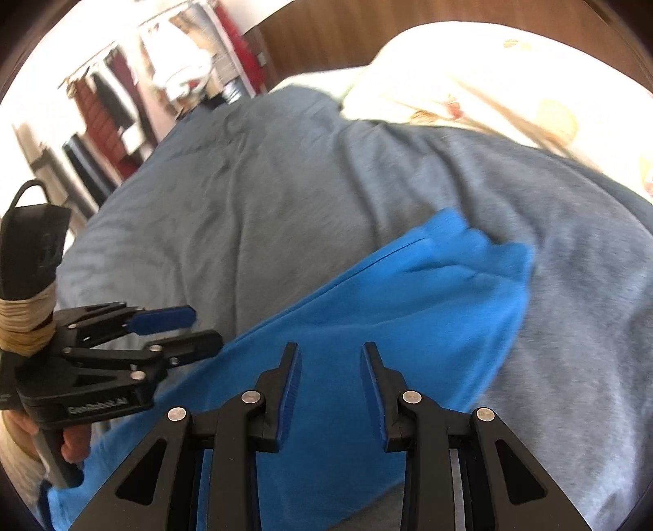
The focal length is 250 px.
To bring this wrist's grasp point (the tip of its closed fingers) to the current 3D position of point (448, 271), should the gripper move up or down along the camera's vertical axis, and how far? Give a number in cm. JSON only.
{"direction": "up", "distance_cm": 4.4}

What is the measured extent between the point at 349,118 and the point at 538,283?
0.345 m

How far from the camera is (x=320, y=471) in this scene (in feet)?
0.362

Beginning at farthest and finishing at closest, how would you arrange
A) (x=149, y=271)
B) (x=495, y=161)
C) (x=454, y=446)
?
(x=149, y=271)
(x=495, y=161)
(x=454, y=446)

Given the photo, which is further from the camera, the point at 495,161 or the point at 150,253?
the point at 150,253

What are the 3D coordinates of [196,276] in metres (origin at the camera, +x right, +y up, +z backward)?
(-0.142, 0.006, -0.242)

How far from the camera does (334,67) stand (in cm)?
70.5

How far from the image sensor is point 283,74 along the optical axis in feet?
3.086

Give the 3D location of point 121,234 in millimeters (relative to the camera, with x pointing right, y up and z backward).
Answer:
(-500, 114, -447)

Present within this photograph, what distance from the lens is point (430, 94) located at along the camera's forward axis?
24.5 centimetres

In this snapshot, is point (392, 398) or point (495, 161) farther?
point (495, 161)

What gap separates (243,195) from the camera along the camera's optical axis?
29.6 centimetres

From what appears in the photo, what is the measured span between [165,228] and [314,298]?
34.4 centimetres

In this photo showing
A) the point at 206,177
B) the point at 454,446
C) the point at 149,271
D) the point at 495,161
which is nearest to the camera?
the point at 454,446

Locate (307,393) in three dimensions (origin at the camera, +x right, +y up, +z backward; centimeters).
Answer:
(-1.3, -6.4, -13.5)

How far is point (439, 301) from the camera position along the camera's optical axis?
0.145 m

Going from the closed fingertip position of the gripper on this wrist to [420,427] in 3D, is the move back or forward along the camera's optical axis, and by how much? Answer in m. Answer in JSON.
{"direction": "back", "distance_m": 0.070}

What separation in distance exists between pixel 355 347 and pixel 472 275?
0.089 meters

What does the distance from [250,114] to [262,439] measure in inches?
23.50

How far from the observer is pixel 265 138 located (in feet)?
1.260

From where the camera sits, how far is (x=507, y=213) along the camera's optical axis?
0.156 m

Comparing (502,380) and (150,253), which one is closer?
(502,380)

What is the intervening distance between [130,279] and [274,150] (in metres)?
0.306

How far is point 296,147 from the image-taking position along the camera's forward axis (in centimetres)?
33.1

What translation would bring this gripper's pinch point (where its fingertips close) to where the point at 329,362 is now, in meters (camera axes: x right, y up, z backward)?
(-0.001, -0.010, -0.011)

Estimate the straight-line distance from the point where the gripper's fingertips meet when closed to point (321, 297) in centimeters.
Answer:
5.0

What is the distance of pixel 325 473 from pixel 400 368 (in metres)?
0.073
